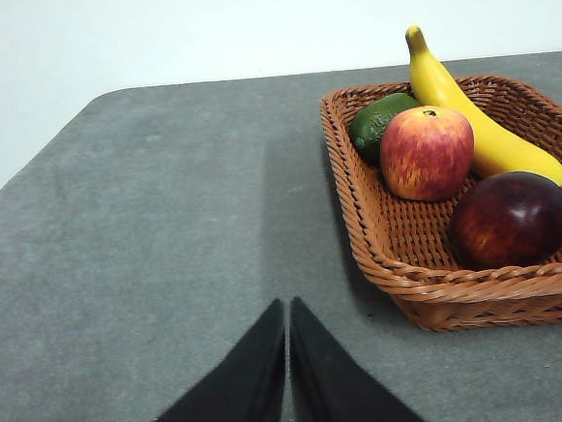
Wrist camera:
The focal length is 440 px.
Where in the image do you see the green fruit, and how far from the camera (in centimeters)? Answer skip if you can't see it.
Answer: (378, 122), 37.7 cm
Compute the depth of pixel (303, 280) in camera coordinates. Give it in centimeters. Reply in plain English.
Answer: 30.1 cm.
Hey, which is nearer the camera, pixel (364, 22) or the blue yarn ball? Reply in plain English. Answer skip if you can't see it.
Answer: skip
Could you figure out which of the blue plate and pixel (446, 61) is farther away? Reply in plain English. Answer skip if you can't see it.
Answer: skip
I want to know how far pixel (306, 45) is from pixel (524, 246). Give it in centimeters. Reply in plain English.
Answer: That's roughly 51.7 cm.
